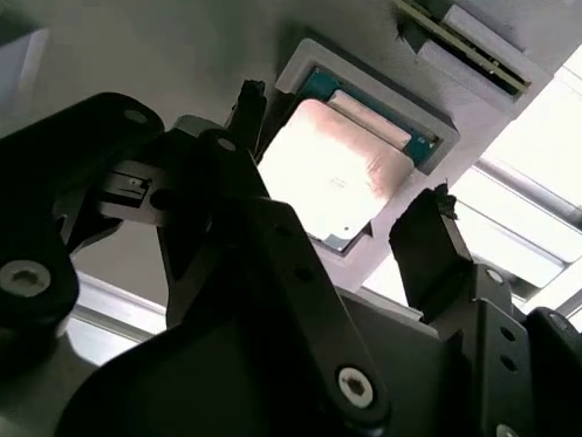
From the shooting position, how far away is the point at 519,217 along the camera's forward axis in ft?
0.597

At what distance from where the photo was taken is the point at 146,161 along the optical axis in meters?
0.102

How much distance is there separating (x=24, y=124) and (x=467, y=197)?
0.163m

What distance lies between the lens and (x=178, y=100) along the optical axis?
152 millimetres

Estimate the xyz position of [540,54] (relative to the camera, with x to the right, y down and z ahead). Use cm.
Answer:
(7.7, -5.0, 13.7)

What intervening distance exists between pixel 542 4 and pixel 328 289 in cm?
11.2

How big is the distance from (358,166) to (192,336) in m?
0.092

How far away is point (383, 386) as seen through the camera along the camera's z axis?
0.219 ft

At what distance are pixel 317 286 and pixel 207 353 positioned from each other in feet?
0.070

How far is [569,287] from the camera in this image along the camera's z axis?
202 millimetres

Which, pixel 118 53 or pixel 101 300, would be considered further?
pixel 101 300

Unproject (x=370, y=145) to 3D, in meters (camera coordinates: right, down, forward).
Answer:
(0.025, -0.023, 0.144)

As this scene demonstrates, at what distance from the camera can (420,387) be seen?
0.077 m

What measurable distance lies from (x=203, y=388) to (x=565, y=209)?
0.170 meters

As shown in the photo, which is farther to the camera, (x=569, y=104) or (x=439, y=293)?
(x=569, y=104)

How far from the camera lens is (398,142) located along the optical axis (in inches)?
5.70

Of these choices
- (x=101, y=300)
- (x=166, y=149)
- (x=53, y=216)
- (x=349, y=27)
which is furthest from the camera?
(x=101, y=300)

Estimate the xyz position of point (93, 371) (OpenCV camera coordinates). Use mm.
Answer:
(-26, 20, 63)

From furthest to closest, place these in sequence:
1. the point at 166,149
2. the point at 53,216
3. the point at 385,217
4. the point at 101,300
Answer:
the point at 101,300, the point at 385,217, the point at 166,149, the point at 53,216

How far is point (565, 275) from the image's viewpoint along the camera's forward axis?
198mm

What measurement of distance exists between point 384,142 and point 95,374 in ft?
0.351

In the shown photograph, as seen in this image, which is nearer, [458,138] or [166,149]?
[166,149]

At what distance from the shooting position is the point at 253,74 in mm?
146
